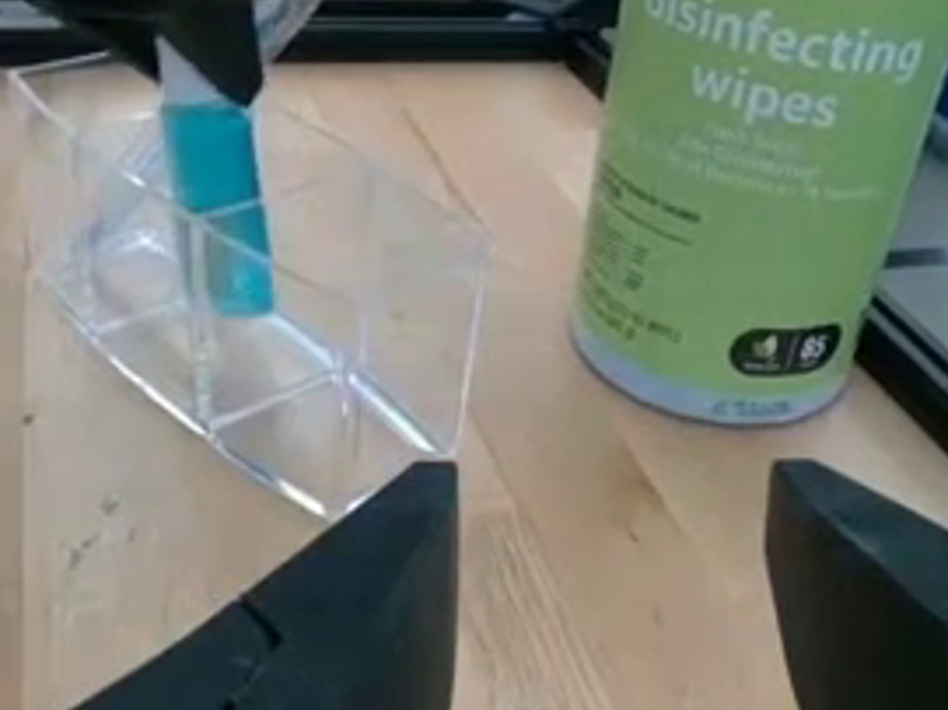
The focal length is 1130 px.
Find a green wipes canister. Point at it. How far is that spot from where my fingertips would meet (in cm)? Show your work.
Where the fingertips would meet: at (613, 501), depth ≈ 10.9 cm
Green wipes canister: at (799, 61), depth ≈ 32.0 cm
Forward = object depth - fingertip depth = 32.0 - 10.9 = 21.1 cm
Right of the fingertips ≈ 7.3 cm
Down from the fingertips ≈ -8.9 cm
Straight-line distance = sqrt(forward^2 + right^2 + down^2) = sqrt(21.1^2 + 7.3^2 + (-8.9)^2) = 24.0 cm
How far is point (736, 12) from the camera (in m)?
0.320
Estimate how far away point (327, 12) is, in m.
0.670
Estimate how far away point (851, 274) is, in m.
0.367
